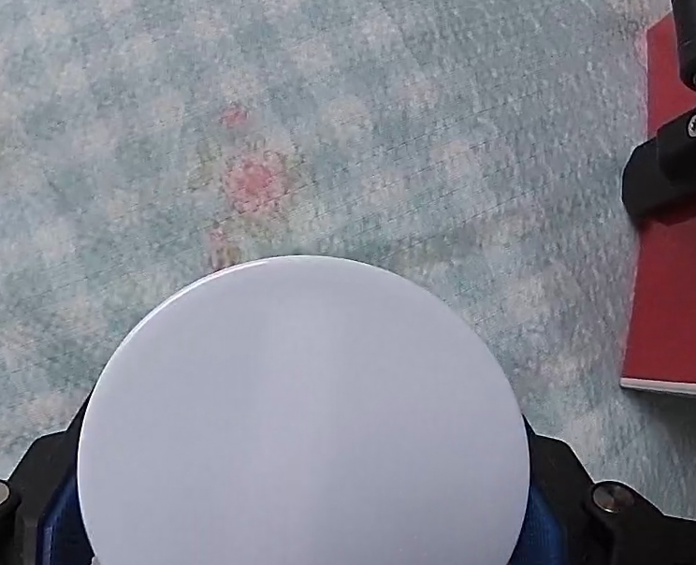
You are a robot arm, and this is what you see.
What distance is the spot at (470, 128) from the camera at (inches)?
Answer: 5.1 inches
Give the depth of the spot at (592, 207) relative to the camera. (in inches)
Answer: 5.2 inches
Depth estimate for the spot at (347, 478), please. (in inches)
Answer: 3.1 inches
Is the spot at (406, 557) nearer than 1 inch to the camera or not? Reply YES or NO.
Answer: NO
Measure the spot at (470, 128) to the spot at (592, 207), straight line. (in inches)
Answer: 1.4 inches
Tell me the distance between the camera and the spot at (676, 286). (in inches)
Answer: 4.6 inches
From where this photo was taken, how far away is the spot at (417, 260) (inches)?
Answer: 4.9 inches
